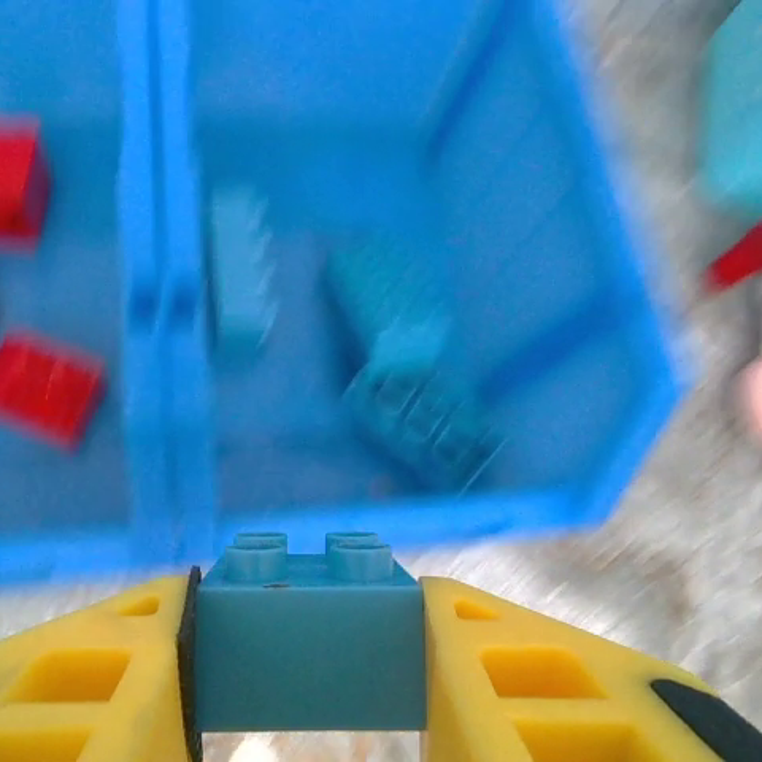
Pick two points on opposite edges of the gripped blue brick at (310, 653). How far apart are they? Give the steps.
Real size ≈ 2.5 cm
Endpoints: (310, 556), (310, 729)
Apparent size = 729 - 556 = 173 px
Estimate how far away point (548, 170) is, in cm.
23.1
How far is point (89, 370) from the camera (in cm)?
24.7
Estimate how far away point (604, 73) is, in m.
0.381
